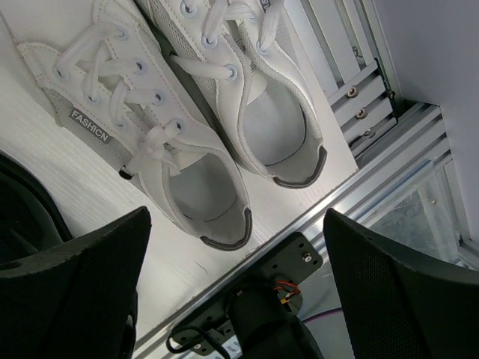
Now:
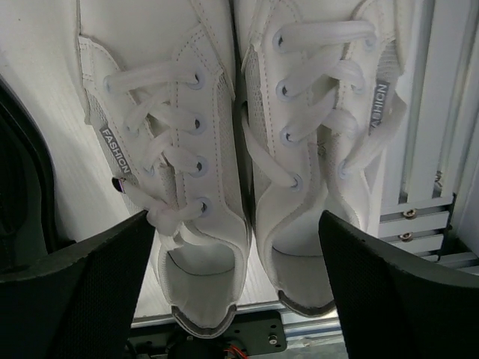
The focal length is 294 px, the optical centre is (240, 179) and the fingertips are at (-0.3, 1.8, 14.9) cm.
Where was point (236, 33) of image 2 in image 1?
out of view
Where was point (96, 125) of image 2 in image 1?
[65, 114]
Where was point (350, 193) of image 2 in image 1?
[277, 64]
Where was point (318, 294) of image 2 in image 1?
[305, 167]
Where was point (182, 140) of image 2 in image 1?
[134, 82]
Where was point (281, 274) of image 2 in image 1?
[270, 168]
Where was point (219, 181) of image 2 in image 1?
[179, 102]
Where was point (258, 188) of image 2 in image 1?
[211, 98]
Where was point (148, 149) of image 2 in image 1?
[113, 106]
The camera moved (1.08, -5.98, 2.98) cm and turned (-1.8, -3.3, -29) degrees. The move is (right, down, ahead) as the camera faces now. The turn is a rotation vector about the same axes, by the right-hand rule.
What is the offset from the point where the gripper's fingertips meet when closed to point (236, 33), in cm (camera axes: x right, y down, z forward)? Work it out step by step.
Same point in image 1: out of view, so can't triangulate
Depth by eye ≈ 15.3 cm
Right of the camera = (x - centre x) · depth / focal length = (236 - 240) · 15.3 / 294 = -0.2 cm
Down from the camera = (y - centre y) · depth / focal length = (33 - 179) · 15.3 / 294 = -7.6 cm
Offset = (right, down, depth) - fingertips = (-0.2, -7.6, 15.3) - (-0.3, 1.8, 14.9) = (0.1, -9.4, 0.4) cm
Between the fingers? no
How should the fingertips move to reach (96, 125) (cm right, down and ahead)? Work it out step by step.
Same point in image 1: (65, 114)
Lens distortion: small
Without the rotation = (65, 114) rotated by (1.8, 3.3, 29) degrees = (139, 35)
Shift in y = 35 - 125 = -90 px
Pixels from centre = 35 - 179 = -144 px
Depth = (focal length · move down - pixels from centre · move ahead) / shift = (294 · (-5.98) - (-144) · 2.98) / (-90) = (-1758.12 - (-429.12)) / (-90) = -1329 / (-90) = 14.8 cm
Right of the camera = (x - centre x) · depth / focal length = (96 - 240) · 14.8 / 294 = -7.2 cm
Down from the camera = (y - centre y) · depth / focal length = (125 - 179) · 14.8 / 294 = -2.7 cm
Offset = (right, down, depth) - fingertips = (-7.2, -2.7, 14.8) - (-0.3, 1.8, 14.9) = (-6.9, -4.5, -0.1) cm
Between the fingers? no
